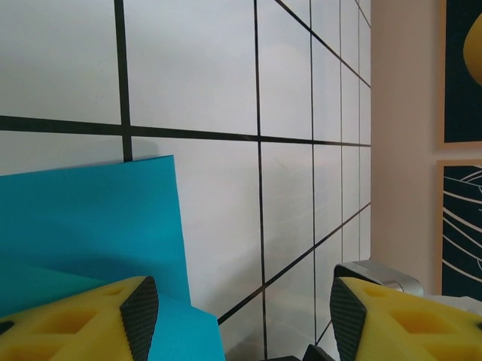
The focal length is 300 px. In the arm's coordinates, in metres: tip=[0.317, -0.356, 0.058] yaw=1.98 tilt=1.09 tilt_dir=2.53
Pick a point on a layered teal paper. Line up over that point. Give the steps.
Layered teal paper: pixel (93, 223)
Going straight down, the gripper lands at: (146, 269)
Offset right in the image: about -0.022 m
Offset up in the image: about 0.019 m
Image right, in the arm's axes = (cos(yaw), sin(yaw)) = (cos(1.98), sin(1.98)) = (-0.398, 0.917)
Image up, in the arm's axes = (-sin(yaw), cos(yaw)) = (-0.917, -0.398)
Move = offset right * image right + offset up * image up = -0.022 * (-0.398, 0.917) + 0.019 * (-0.917, -0.398) = (-0.009, -0.028) m
New position = tip + move = (0.317, -0.356) + (-0.009, -0.028) = (0.308, -0.384) m
Distance to move = sqrt((-0.009)^2 + (-0.028)^2) = 0.029 m
Already lined up (within 0.02 m)? 0.029 >= 0.02, so no
